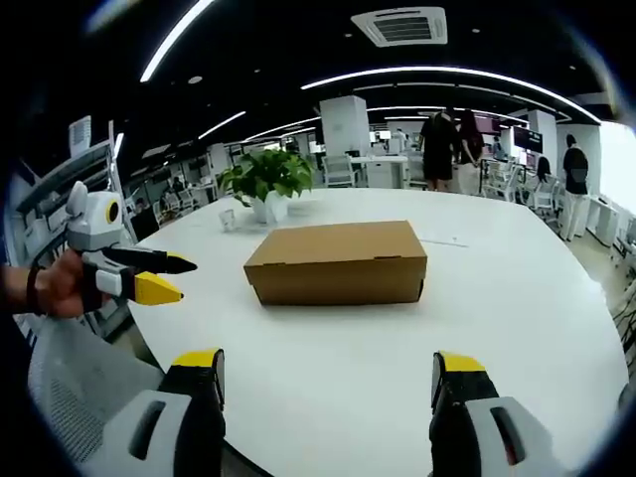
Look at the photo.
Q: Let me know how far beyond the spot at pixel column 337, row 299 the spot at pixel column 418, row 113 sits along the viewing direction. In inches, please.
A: 178.2 inches
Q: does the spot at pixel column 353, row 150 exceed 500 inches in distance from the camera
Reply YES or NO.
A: NO
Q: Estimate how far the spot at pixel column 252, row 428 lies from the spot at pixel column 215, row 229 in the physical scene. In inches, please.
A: 35.5 inches
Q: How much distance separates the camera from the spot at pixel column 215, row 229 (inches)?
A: 34.9 inches
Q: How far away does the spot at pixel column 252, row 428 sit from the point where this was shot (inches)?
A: 6.8 inches
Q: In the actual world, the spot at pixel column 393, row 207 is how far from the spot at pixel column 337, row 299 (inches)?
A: 22.5 inches
